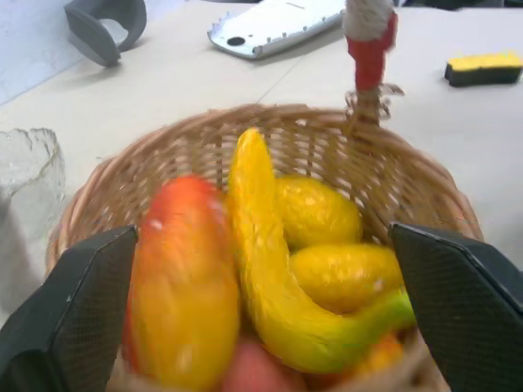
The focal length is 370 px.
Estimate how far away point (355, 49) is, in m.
0.186
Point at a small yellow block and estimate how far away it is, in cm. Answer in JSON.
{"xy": [483, 69], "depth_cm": 41.6}
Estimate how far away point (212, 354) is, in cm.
15.4
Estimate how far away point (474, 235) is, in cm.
16.2
